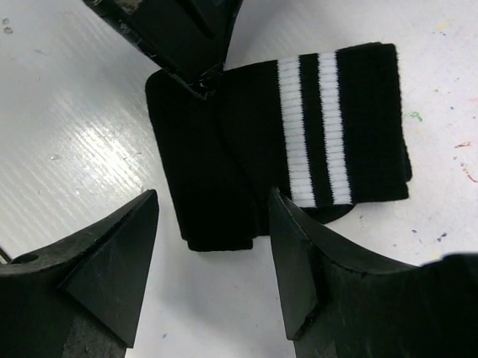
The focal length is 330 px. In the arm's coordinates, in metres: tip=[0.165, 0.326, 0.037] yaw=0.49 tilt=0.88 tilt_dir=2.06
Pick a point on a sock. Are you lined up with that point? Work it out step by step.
Sock: pixel (307, 125)
Where the gripper would land if lowered straight down: (213, 193)
Offset right in the picture ≈ 0.047 m
Offset up in the picture ≈ 0.035 m
Picture right, in the arm's axes = (cos(yaw), sin(yaw)) = (cos(0.49), sin(0.49)) = (0.882, 0.471)
Picture up, in the arm's axes = (-sin(yaw), cos(yaw)) = (-0.471, 0.882)
Move = offset right × picture right + offset up × picture up = 0.047 × (0.882, 0.471) + 0.035 × (-0.471, 0.882) = (0.025, 0.053) m
Target = tip + move = (0.165, 0.326) + (0.025, 0.053) = (0.190, 0.379) m
Distance to move = √(0.025² + 0.053²) = 0.059 m
Lined up (within 0.02 m)? 0.059 ≥ 0.02, so no
